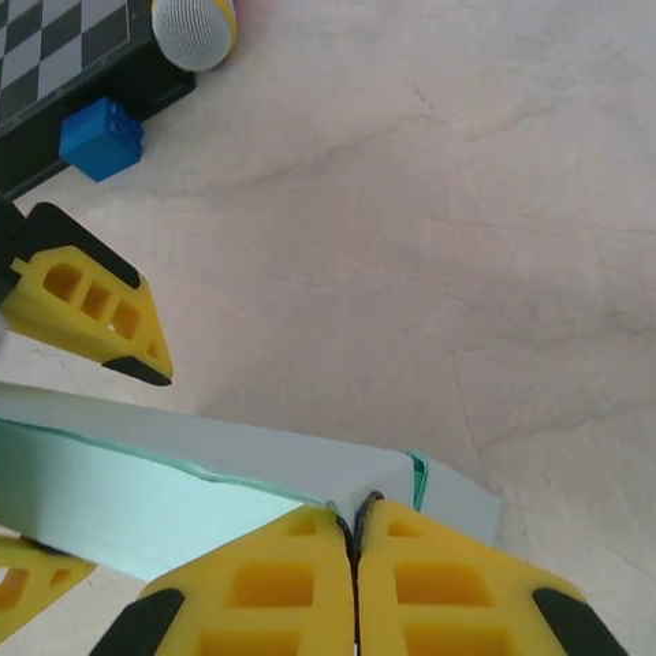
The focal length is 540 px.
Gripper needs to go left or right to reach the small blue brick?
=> left
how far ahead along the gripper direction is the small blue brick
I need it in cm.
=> 29
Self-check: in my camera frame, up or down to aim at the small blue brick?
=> up
